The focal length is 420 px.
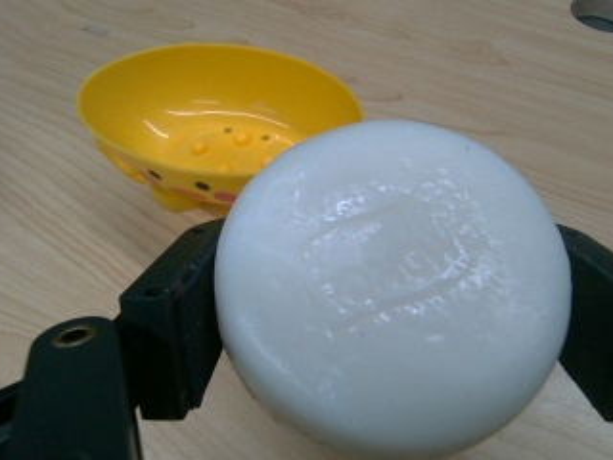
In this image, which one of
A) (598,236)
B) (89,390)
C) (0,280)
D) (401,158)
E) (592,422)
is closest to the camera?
(89,390)

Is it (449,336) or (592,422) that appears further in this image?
(592,422)

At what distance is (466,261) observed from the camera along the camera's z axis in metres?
0.069

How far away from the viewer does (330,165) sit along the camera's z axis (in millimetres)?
79

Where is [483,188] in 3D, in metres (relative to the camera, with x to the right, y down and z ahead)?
(0.033, -0.008, 0.075)

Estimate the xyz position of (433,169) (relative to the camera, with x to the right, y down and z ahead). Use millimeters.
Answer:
(24, -11, 77)

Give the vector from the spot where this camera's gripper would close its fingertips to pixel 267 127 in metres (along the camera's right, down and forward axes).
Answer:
(-0.038, -0.057, 0.098)

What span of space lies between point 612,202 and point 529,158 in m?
0.046

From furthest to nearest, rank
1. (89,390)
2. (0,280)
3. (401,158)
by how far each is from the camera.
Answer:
(0,280), (401,158), (89,390)

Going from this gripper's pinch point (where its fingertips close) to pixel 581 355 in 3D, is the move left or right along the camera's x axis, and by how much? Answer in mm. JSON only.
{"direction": "right", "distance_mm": 33}

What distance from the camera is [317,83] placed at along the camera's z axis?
18.8 cm

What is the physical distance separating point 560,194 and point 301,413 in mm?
194

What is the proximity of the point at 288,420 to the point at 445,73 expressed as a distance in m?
0.248

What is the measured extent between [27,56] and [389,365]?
1.141 feet

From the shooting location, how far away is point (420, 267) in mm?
69

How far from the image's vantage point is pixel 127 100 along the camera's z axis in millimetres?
203

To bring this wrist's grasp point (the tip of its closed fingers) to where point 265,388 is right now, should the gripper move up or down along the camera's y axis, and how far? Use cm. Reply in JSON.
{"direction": "down", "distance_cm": 1.9}

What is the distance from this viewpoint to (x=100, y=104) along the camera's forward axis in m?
0.193

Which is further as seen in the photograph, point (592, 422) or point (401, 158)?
point (592, 422)

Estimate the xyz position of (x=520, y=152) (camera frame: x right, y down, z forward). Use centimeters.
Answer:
(11.8, -4.3, 21.9)

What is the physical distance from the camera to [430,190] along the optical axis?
0.245ft

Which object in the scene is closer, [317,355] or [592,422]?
[317,355]

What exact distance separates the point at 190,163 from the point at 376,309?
0.513 feet

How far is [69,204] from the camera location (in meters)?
0.230

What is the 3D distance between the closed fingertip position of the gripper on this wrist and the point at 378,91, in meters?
0.173

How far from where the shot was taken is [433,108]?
243 mm
